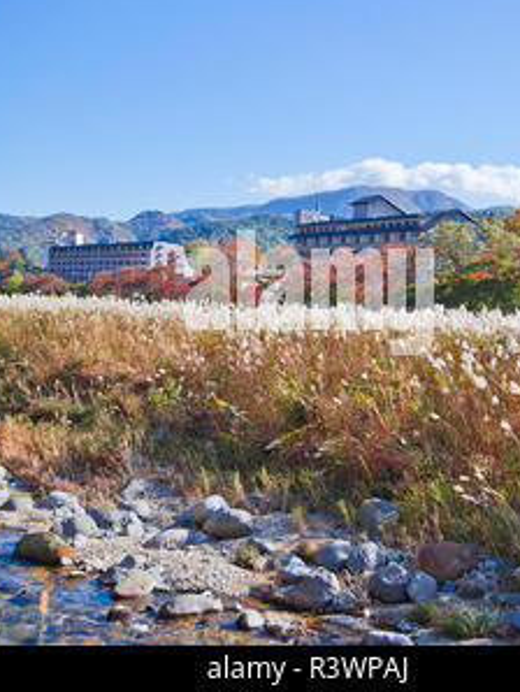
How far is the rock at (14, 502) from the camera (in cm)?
655.1
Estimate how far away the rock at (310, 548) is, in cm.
498.8
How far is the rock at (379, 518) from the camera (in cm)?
531.2
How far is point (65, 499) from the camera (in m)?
6.609
